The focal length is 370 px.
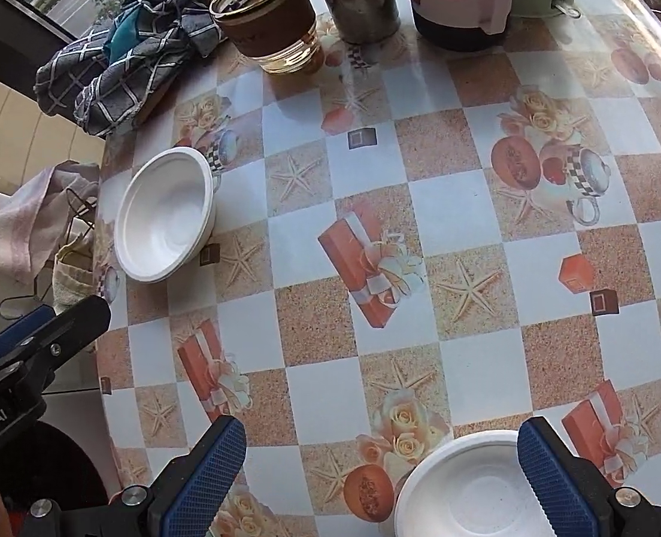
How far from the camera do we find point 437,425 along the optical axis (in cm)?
24.6

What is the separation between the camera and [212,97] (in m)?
0.387

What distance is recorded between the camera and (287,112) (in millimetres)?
344

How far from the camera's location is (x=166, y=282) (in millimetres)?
350

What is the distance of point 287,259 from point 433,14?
0.834ft

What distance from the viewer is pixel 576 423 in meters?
0.212

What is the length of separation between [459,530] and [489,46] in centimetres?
43.1

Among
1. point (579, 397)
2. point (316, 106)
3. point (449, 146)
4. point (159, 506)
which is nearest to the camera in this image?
point (159, 506)

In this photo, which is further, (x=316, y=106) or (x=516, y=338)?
(x=316, y=106)

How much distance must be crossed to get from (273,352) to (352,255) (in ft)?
0.335

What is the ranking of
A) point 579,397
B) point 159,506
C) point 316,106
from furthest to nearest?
point 316,106, point 579,397, point 159,506

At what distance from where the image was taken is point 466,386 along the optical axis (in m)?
0.246

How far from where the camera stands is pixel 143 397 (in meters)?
0.334

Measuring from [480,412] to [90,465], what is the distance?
965 millimetres

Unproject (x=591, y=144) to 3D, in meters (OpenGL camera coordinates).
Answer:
(0.218, 0.117, -0.249)

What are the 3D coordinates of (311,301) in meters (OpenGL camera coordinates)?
(-0.016, -0.026, -0.295)

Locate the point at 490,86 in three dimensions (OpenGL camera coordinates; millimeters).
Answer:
(138, 173, -287)

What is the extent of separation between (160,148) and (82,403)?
0.774 metres

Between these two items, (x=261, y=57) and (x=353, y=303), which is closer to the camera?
(x=353, y=303)

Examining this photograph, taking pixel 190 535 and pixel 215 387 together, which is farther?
pixel 215 387

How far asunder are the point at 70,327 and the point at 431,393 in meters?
0.235

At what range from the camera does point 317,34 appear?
33.4 cm

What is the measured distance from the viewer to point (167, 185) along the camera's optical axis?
13.96 inches
